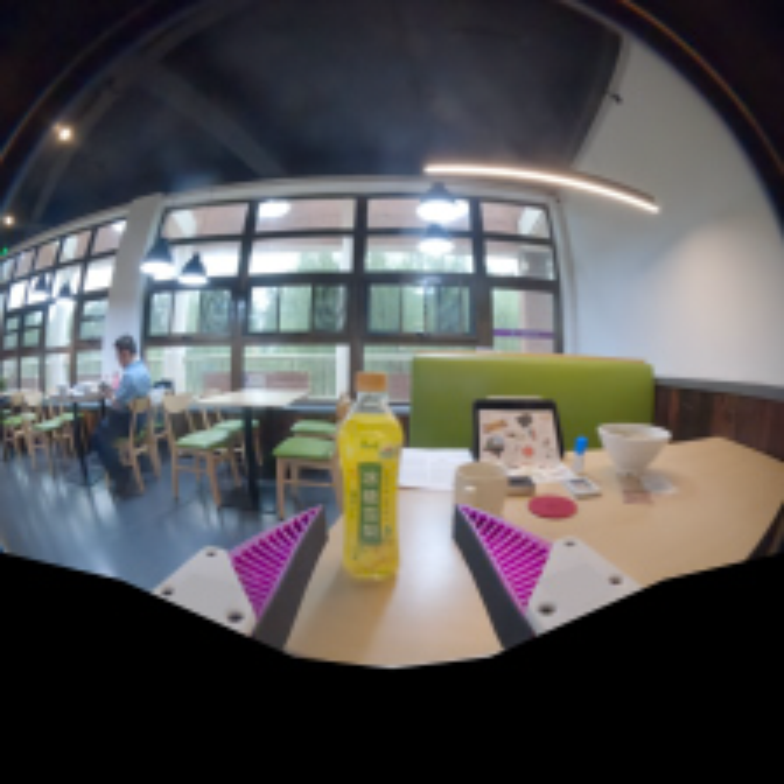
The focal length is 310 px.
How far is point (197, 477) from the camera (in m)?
2.263
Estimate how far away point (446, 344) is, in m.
3.172
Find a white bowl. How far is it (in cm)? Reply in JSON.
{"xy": [631, 446], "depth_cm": 47.9}
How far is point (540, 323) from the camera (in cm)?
310.3
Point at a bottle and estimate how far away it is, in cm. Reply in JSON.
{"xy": [369, 435], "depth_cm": 26.3}
